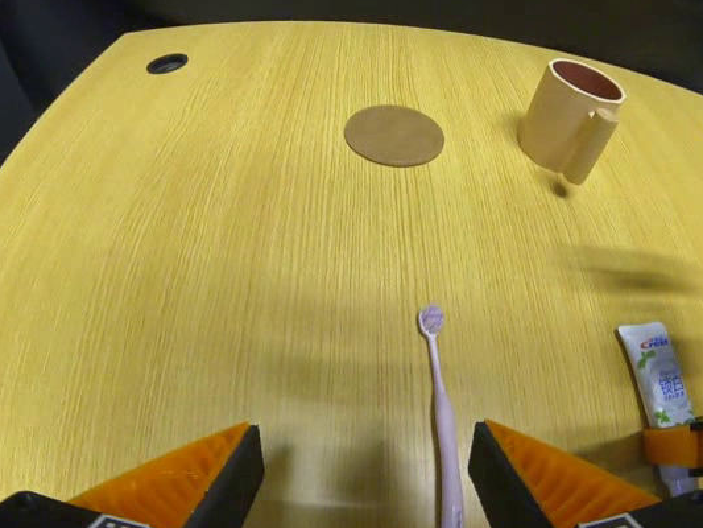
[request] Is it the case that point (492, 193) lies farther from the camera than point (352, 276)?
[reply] Yep.
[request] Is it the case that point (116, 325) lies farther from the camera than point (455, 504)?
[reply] Yep.
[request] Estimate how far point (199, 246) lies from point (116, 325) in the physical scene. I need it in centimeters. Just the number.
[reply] 9.1
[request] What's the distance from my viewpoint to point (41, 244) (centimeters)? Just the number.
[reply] 29.2
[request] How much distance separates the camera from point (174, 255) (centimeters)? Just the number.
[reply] 29.5
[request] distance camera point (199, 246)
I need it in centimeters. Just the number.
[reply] 30.0
